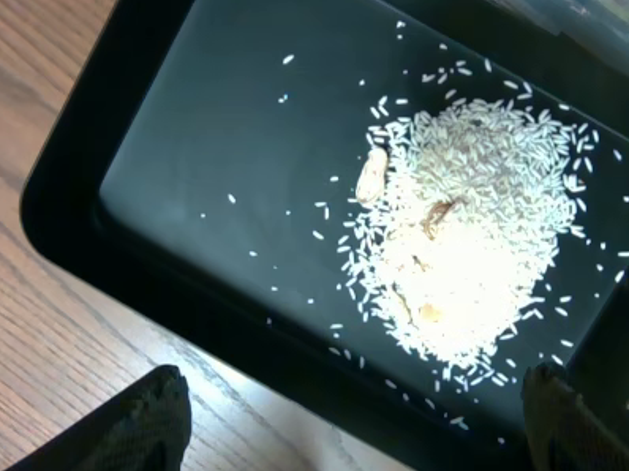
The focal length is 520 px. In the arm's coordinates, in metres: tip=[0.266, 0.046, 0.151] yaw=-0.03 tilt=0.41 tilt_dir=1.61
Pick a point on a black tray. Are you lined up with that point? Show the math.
Black tray: pixel (192, 138)
Spot straight below the gripper: (359, 264)
Gap right in the picture ≈ -0.084 m
Gap up in the picture ≈ 0.062 m
Picture right, in the arm's axes = (cos(yaw), sin(yaw)) = (cos(-0.03), sin(-0.03)) = (1.000, -0.030)
Picture up, in the arm's axes = (-sin(yaw), cos(yaw)) = (0.030, 1.000)
Move = gap right × picture right + gap up × picture up = -0.084 × (1.000, -0.030) + 0.062 × (0.030, 1.000) = (-0.082, 0.065) m
Goal = tip + move = (0.266, 0.046) + (-0.082, 0.065) = (0.184, 0.111) m
Length of the move = √((-0.082)² + 0.065²) = 0.105 m
Lined up (within 0.02 m)? 0.105 ≥ 0.02, so no
